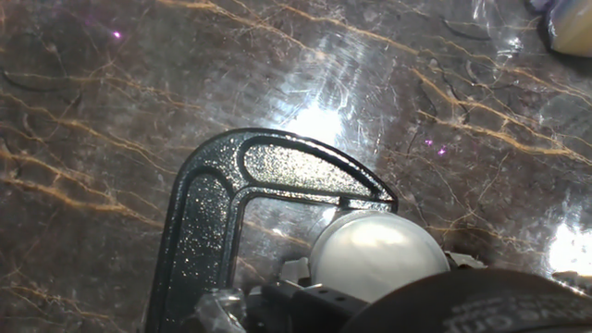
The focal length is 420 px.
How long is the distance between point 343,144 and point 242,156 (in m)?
0.07

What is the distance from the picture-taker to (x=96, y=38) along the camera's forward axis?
281mm

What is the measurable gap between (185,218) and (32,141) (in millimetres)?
116

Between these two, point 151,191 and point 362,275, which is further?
point 151,191

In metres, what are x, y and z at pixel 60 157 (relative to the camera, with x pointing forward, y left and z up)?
(0.275, 0.158, 0.007)

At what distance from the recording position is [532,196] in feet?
0.91

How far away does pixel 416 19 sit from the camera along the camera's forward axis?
0.28m

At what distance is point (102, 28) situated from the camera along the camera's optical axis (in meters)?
0.28

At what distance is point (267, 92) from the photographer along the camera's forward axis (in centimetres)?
28.0

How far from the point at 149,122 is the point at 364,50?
152 millimetres

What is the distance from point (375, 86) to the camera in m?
0.28

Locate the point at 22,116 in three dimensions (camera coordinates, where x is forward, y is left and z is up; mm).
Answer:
(277, 184, 35)

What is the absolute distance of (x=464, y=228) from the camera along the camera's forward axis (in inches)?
10.86

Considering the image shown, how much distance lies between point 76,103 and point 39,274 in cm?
11.3

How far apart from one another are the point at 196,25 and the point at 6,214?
0.17m

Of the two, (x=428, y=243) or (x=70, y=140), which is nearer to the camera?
(x=428, y=243)

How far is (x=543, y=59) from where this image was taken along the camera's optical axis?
0.933 feet

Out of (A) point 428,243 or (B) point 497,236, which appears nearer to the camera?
(A) point 428,243

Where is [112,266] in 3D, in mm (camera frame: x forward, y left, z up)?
(271, 122, -63)

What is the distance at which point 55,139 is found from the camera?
10.86 inches

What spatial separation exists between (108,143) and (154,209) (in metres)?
0.05
